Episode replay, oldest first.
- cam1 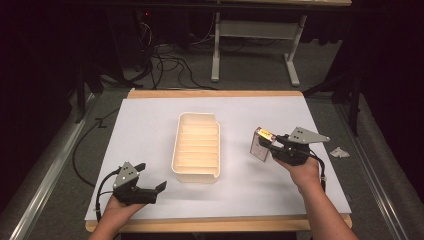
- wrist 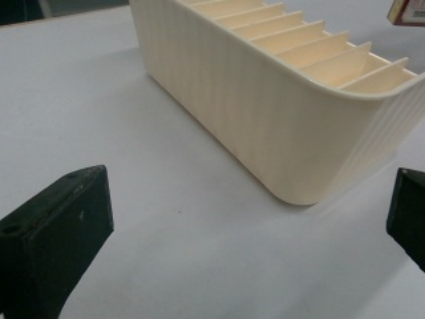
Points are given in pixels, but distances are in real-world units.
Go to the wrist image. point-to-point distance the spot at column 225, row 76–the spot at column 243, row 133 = 0.054 metres.
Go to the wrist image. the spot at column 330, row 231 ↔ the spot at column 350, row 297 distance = 0.056 metres.
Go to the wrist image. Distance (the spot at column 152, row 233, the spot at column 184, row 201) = 0.041 metres.
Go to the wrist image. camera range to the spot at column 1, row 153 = 0.292 metres.
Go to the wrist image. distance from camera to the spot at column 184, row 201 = 0.267 metres.
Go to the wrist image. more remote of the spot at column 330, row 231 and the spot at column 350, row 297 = The spot at column 330, row 231.
